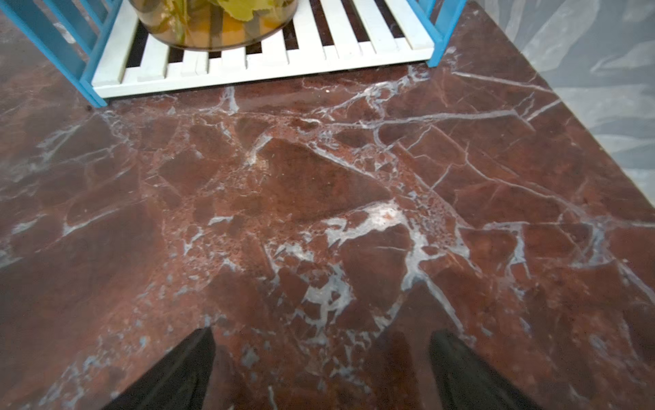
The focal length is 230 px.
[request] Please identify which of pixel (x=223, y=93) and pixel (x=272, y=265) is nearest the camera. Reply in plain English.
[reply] Pixel (x=272, y=265) is nearer the lens.
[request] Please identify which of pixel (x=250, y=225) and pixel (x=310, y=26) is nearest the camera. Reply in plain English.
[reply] Pixel (x=250, y=225) is nearer the lens.
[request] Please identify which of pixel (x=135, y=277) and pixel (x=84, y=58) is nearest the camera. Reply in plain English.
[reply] Pixel (x=135, y=277) is nearer the lens.
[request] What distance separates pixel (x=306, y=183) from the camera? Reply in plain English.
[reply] It's about 15.7 centimetres away.
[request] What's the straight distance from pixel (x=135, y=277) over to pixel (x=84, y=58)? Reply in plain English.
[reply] 21.8 centimetres or so.
